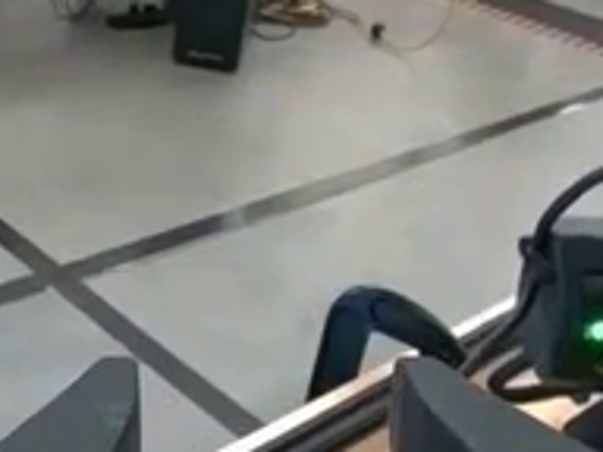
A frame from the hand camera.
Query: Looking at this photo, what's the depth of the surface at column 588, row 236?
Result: 47 cm.
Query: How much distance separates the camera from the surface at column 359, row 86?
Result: 390 cm.
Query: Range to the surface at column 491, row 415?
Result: 9 cm.
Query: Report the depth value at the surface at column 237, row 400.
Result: 208 cm.
